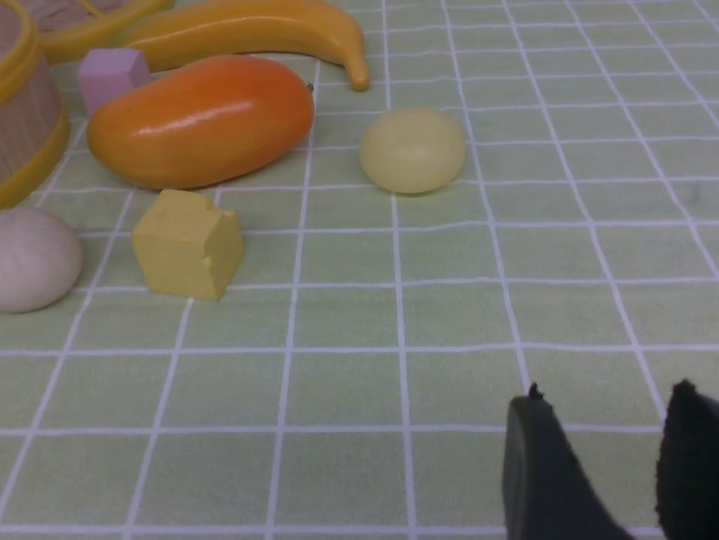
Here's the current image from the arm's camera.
Query: Give the 3D distance separating the point at (338, 168) and the point at (199, 325). I need it in cm.
Result: 13 cm
Query: At what distance from the camera does the point at (512, 41) appear? I need it in cm.
Result: 50 cm
Query: How far into the scene is the point at (338, 168), counting from the camera? I need it in cm.
Result: 39 cm
Query: How far would I have to move to get from the point at (703, 64) to the point at (522, 163) in a straight line? I need it in cm.
Result: 17 cm
Query: How far off is the point at (522, 163) from whoever took this picture? I need it in cm.
Result: 39 cm
